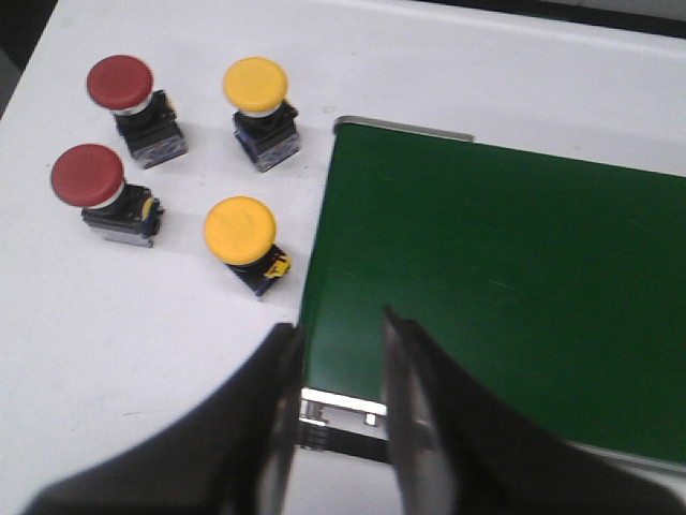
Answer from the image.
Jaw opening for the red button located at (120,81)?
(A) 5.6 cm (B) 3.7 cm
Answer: (B) 3.7 cm
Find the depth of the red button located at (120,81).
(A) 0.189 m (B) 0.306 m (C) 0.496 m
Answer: (B) 0.306 m
